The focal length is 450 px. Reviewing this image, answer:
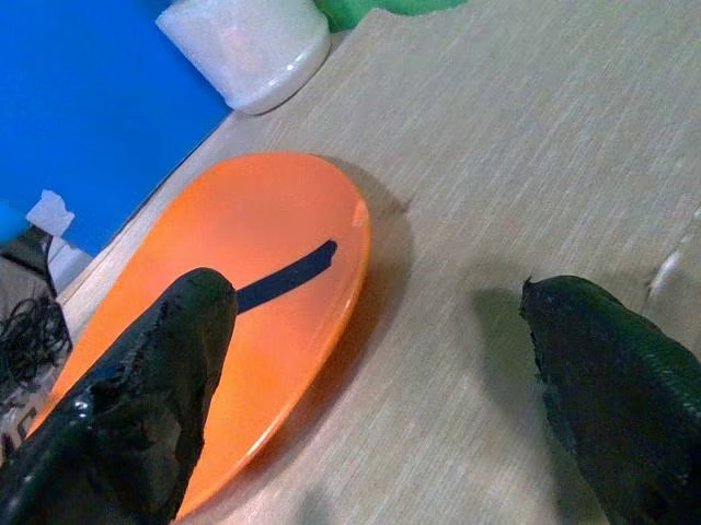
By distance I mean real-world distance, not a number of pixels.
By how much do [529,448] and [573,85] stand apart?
141 millimetres

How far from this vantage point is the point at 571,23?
0.658ft

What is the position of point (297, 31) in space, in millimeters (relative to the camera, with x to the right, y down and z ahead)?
(-42, -174, 336)

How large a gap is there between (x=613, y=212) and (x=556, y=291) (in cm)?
6.5

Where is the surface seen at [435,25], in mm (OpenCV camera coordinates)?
(51, -145, 273)

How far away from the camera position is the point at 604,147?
0.497ft

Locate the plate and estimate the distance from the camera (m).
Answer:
(252, 305), 0.210 m

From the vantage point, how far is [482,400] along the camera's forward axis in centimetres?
12.3

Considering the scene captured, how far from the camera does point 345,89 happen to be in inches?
11.72

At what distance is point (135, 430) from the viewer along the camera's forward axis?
6.2 cm

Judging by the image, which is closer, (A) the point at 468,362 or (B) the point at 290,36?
(A) the point at 468,362

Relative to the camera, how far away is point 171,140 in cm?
41.0

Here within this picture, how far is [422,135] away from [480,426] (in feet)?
0.465

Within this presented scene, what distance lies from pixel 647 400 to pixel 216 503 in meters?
0.147

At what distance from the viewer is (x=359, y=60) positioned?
1.020ft

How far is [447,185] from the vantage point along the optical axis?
0.183 meters

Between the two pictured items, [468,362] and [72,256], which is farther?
[72,256]

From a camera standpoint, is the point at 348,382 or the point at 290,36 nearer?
the point at 348,382
